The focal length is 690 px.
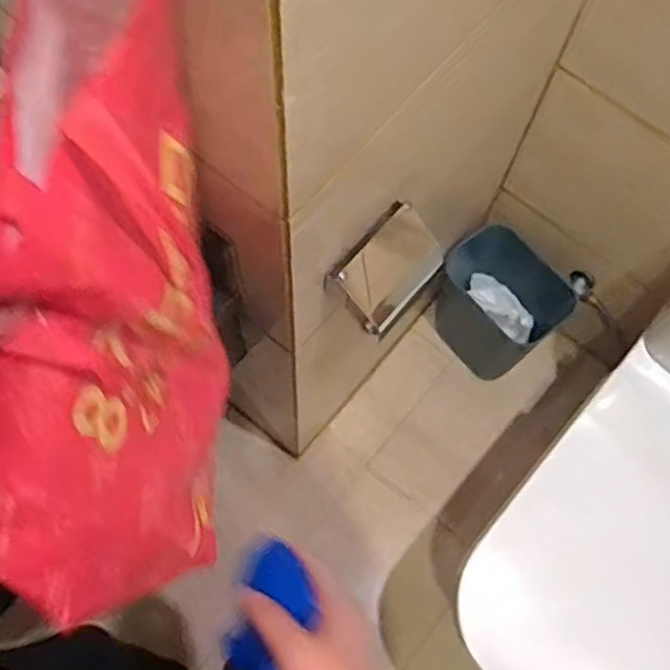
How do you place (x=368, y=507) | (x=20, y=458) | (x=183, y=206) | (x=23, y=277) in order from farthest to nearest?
(x=368, y=507) > (x=183, y=206) > (x=20, y=458) > (x=23, y=277)

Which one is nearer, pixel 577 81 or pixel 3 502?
pixel 3 502

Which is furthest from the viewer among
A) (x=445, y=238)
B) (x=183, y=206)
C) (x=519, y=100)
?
(x=445, y=238)

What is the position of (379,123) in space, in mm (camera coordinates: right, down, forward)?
(38, -178, 612)

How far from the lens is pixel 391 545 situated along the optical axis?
1.344 metres

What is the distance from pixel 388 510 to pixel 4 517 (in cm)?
105.0

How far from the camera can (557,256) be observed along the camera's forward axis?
1.331 metres

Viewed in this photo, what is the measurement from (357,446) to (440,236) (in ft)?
1.685

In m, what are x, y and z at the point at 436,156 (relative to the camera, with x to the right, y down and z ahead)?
(0.124, -0.217, 0.879)

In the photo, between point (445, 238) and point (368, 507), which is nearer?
point (445, 238)

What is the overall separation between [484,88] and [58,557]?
2.247 feet

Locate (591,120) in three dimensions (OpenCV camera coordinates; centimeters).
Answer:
(39.3, -32.4, 110.3)

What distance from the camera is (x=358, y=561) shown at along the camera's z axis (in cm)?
136.3

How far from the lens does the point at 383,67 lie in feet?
1.810

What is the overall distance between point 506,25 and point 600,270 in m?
0.641

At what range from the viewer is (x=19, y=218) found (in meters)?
0.344

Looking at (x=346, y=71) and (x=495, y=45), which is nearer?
(x=346, y=71)

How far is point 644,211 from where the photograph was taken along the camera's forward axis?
1144mm

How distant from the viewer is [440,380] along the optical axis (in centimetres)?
144.4

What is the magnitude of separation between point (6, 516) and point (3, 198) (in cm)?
20.1

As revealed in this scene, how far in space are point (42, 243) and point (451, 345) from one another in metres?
1.174

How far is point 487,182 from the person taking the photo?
121.8 cm

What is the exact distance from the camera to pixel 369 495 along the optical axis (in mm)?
1424
